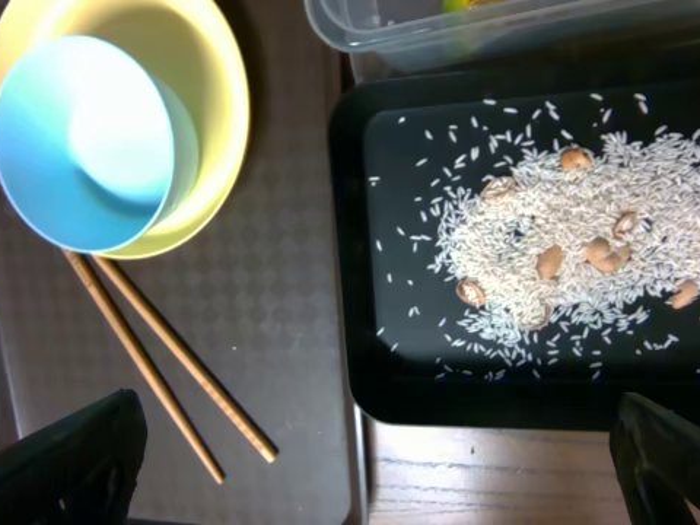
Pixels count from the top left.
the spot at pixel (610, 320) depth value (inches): 10.5
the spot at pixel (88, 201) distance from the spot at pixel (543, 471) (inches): 13.6
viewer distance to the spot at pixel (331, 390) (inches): 12.5
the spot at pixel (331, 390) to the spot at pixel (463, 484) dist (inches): 4.2
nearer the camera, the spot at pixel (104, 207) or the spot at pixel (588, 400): spot at pixel (588, 400)
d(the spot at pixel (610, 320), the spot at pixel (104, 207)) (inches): 12.9
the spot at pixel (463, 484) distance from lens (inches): 12.2
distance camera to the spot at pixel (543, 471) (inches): 11.6
